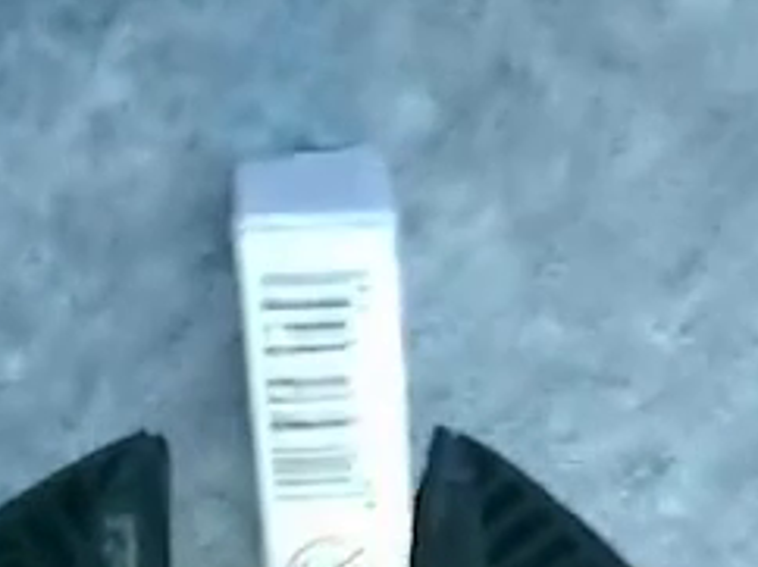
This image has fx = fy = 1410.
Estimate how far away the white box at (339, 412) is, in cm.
14.0
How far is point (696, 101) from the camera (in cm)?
14.4
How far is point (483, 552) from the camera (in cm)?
11.3
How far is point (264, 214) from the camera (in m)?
0.135
